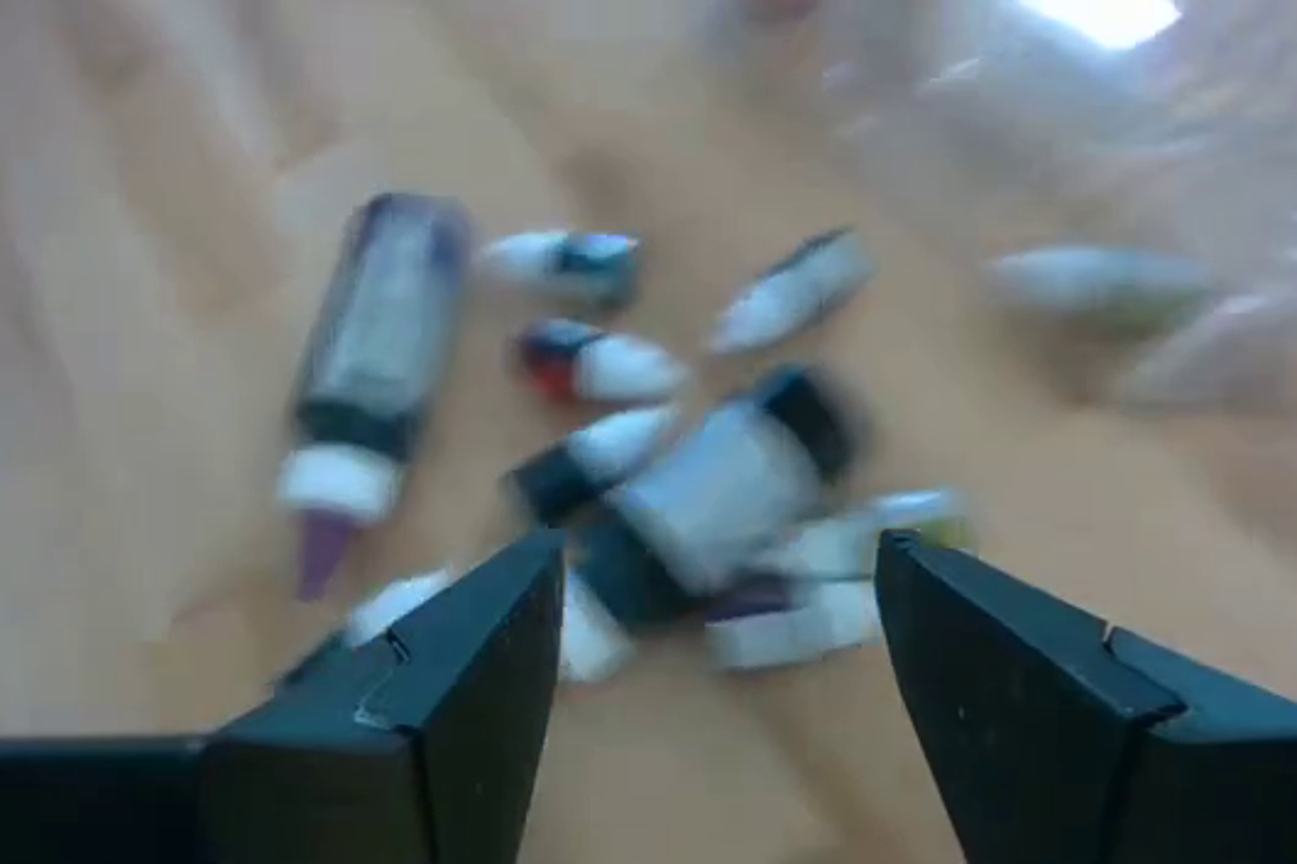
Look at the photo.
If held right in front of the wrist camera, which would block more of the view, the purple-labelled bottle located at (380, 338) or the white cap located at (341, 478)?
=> The purple-labelled bottle
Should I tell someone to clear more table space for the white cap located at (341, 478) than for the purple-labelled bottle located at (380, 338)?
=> No
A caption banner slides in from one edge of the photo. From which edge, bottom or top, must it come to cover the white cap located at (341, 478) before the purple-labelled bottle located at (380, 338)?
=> Bottom
